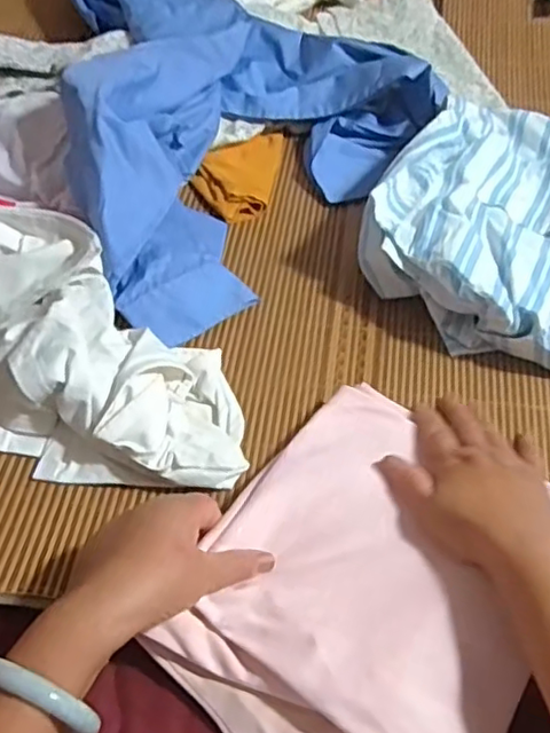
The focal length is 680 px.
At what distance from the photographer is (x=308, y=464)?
0.52 m

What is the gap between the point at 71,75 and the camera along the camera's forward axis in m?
0.68

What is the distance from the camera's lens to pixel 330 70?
834mm

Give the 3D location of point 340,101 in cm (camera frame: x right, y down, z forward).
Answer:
(7.7, -29.0, 81.6)

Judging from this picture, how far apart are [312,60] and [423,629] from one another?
0.67 m

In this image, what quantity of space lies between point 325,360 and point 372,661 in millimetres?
282

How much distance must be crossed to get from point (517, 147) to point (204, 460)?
51.8 centimetres

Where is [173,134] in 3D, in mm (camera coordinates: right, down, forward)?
(-99, -229, 753)

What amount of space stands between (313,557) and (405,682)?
10.9cm

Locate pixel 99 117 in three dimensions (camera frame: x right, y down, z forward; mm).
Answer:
(-151, -213, 660)

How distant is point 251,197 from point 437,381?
0.28m

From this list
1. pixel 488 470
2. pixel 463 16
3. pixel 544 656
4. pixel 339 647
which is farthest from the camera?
pixel 463 16

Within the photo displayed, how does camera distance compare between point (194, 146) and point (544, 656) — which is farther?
point (194, 146)

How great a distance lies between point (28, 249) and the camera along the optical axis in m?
0.62

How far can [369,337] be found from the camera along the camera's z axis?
0.64m

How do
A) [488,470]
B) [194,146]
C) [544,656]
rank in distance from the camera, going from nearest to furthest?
[544,656], [488,470], [194,146]

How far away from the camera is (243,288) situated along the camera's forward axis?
0.66m

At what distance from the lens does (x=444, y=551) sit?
0.47 m

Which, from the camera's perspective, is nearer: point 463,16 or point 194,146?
point 194,146

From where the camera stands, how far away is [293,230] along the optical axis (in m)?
0.72

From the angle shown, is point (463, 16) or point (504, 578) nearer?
point (504, 578)

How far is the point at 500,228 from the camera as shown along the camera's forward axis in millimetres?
631

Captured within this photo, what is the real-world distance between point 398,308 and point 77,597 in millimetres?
404
